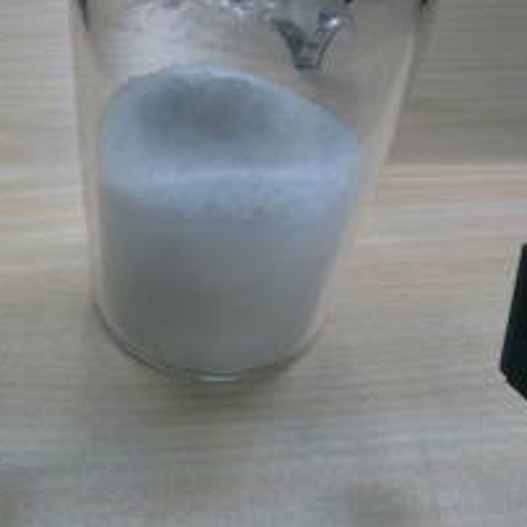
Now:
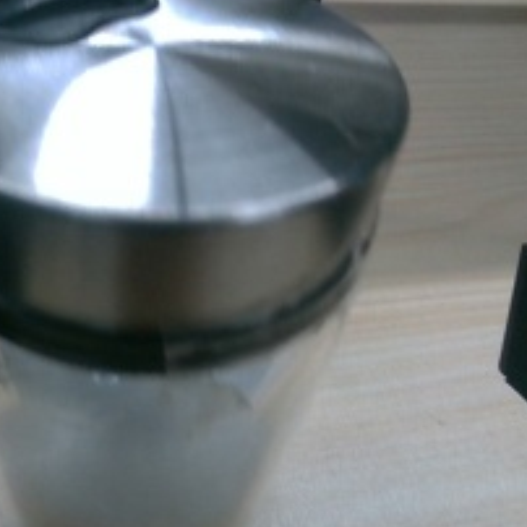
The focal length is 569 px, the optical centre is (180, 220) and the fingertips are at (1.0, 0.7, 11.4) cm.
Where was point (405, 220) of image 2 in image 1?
[469, 113]
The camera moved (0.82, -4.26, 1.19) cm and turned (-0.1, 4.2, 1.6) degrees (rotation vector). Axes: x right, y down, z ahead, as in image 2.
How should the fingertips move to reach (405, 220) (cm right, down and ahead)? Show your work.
Match in image 1: (469, 113)
Lens distortion: small
Without the rotation = (469, 113) rotated by (0.1, -4.2, -1.6) degrees = (415, 108)
Shift in y = 108 − 220 = -112 px
Pixels from centre = 108 − 220 = -112 px
Depth = (focal length × move down − pixels from centre × move ahead) / shift = (569 × (-4.26) − (-112) × 1.19) / (-112) = (-2423.94 − (-133.28)) / (-112) = -2290.66 / (-112) = 20.5 cm
Right of the camera = (x − centre x) × depth / focal length = (405 − 180) × 20.5 / 569 = 8.1 cm
Down from the camera = (y − centre y) × depth / focal length = (220 − 220) × 20.5 / 569 = 0.0 cm
From the fingertips = (right, down, depth) − fingertips = (8.1, 0.0, 20.5) − (1.0, 0.7, 11.4) = (7.1, -0.7, 9.1) cm
Would the fingertips close on that exact spot? no
